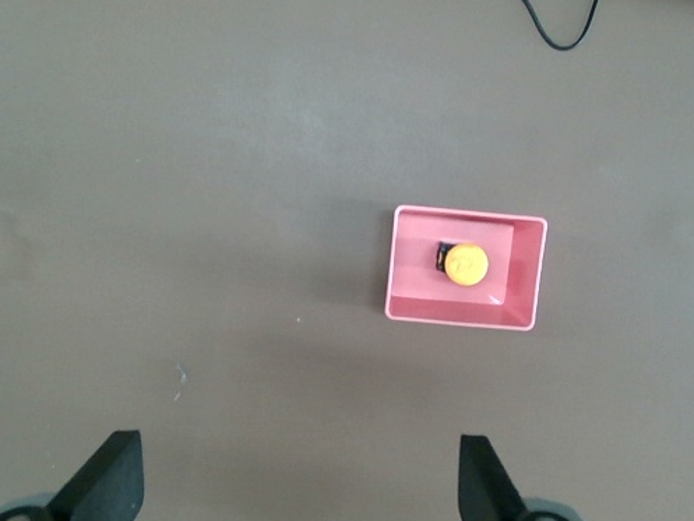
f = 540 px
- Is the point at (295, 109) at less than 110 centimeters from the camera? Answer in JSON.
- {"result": true}
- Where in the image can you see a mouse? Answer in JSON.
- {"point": null}
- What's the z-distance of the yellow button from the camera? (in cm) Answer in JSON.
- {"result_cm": 50.1}
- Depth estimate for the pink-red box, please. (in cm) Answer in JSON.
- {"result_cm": 55.6}
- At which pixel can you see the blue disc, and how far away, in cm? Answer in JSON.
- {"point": null, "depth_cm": null}
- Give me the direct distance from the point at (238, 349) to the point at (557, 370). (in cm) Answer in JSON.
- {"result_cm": 35.2}
